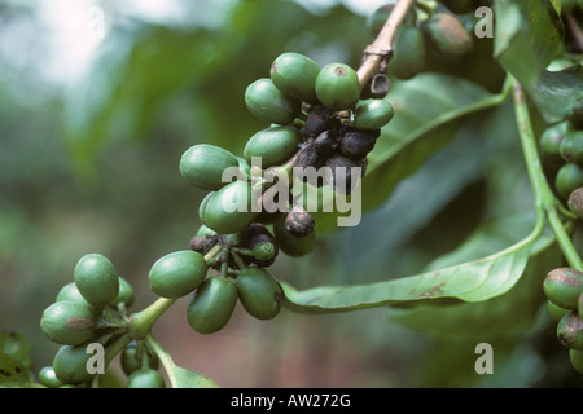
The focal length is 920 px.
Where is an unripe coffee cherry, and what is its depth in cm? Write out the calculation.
Position in the image: (178, 273)
Opposite edges: (150, 286), (205, 261)
Apparent size = sqrt((205 - 150)^2 + (286 - 261)^2) = 60 px
Actual size ≈ 1.4 cm
Distance = focal length * actual size / apparent size = 920 * 1.4 / 60 = 21.5 cm
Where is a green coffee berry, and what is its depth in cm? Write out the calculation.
Position in the image: (206, 166)
Opposite edges: (179, 168), (237, 163)
Apparent size = sqrt((237 - 179)^2 + (168 - 163)^2) = 58 px
Actual size ≈ 1.4 cm
Distance = focal length * actual size / apparent size = 920 * 1.4 / 58 = 22.2 cm
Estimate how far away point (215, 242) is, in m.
0.23
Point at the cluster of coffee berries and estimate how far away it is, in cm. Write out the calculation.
Position in the image: (84, 320)
Opposite edges: (56, 386), (109, 260)
Apparent size = sqrt((109 - 56)^2 + (386 - 260)^2) = 137 px
Actual size ≈ 3.4 cm
Distance = focal length * actual size / apparent size = 920 * 3.4 / 137 = 22.8 cm
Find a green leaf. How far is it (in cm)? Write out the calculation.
Position in the image: (426, 282)
Opposite edges: (292, 308), (527, 259)
Apparent size = sqrt((527 - 292)^2 + (308 - 259)^2) = 240 px
Actual size ≈ 6.8 cm
Distance = focal length * actual size / apparent size = 920 * 6.8 / 240 = 26.1 cm
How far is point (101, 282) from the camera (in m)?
0.23
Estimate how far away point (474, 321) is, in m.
0.31
